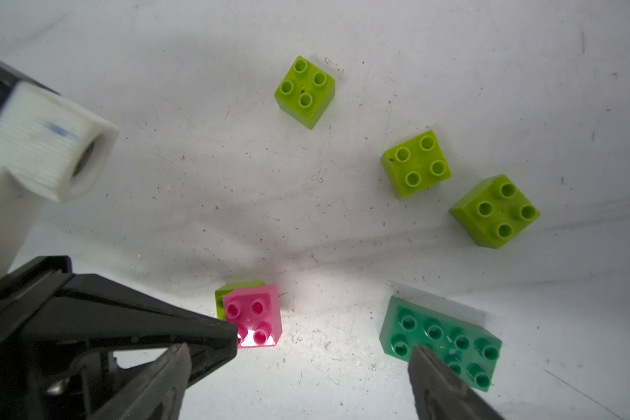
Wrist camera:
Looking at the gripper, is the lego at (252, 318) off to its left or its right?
Left
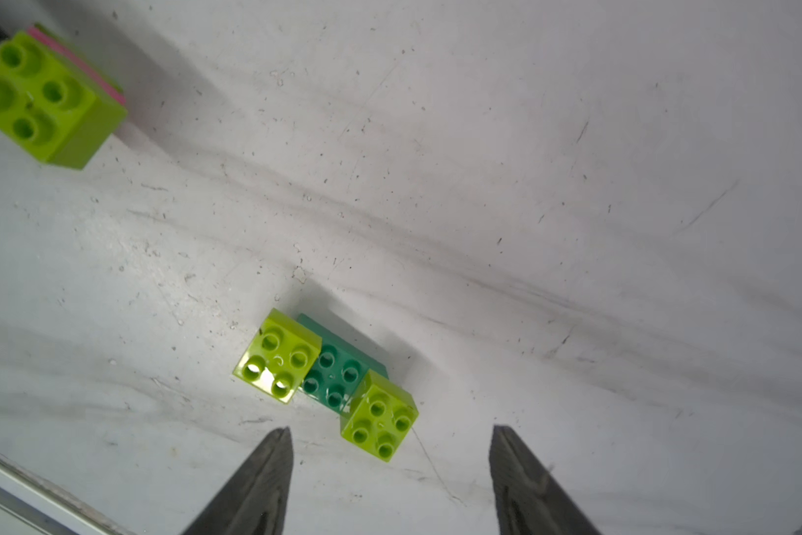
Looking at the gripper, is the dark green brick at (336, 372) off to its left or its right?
Left
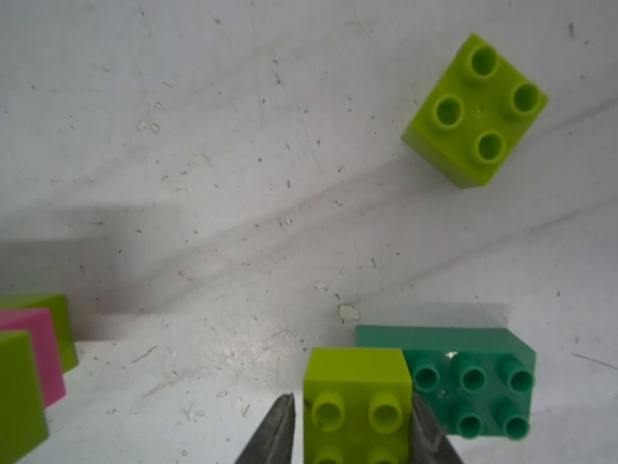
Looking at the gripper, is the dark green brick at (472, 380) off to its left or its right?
Right
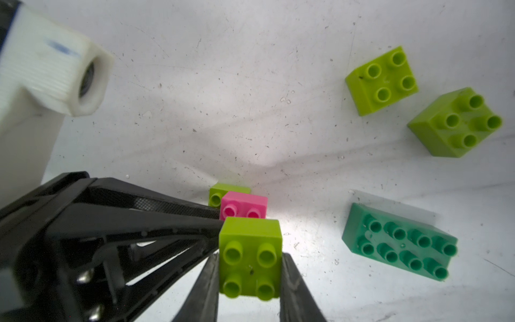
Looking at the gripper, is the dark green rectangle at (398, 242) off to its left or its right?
Right
